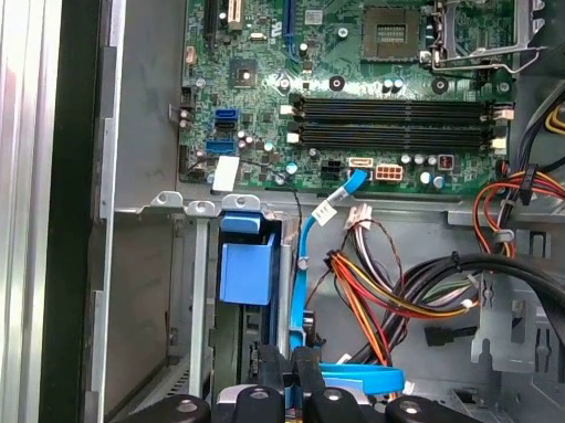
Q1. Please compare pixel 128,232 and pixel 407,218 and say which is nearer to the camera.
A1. pixel 128,232

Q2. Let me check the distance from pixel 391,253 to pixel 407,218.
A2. 2.9 cm

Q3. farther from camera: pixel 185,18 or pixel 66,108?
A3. pixel 185,18

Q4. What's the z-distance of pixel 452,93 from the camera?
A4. 32.5 cm

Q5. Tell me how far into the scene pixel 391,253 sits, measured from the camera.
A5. 33.8 cm

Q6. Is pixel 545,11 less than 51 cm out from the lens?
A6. yes

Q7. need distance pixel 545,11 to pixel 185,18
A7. 25.8 cm

